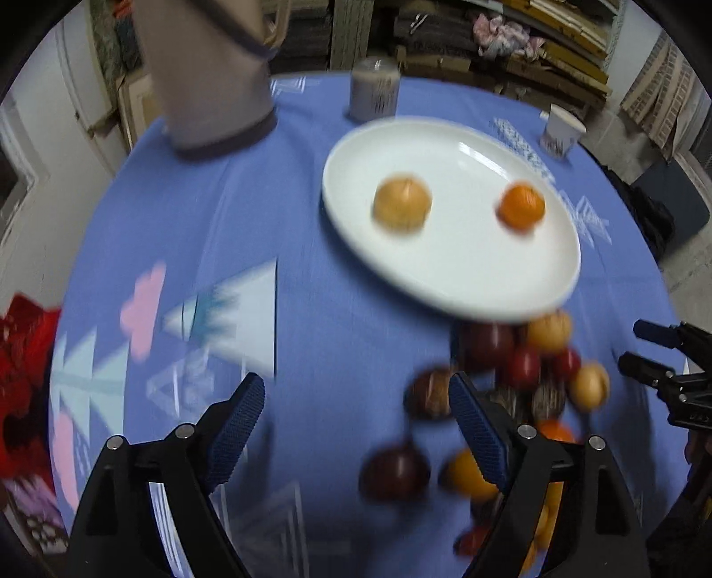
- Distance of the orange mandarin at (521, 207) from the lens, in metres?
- In camera coordinates, the orange mandarin at (521, 207) has a depth of 0.203m.
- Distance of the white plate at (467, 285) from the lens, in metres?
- In camera coordinates, the white plate at (467, 285) has a depth of 0.197m.
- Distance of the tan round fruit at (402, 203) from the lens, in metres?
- In camera coordinates, the tan round fruit at (402, 203) has a depth of 0.189m.
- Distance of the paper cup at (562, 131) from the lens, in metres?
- In camera coordinates, the paper cup at (562, 131) has a depth of 0.282m.
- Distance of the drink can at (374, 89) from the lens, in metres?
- In camera coordinates, the drink can at (374, 89) has a depth of 0.257m.
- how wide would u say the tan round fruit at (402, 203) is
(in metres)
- The tan round fruit at (402, 203) is approximately 0.043m in width.
